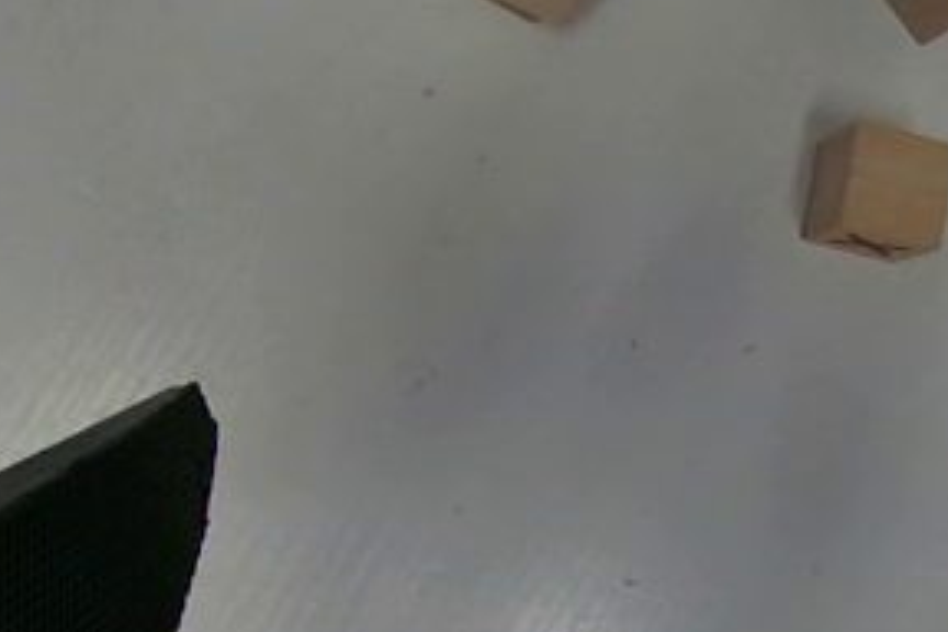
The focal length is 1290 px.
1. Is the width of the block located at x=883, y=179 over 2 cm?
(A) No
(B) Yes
B
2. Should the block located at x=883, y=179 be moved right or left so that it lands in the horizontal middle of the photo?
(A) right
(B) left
B
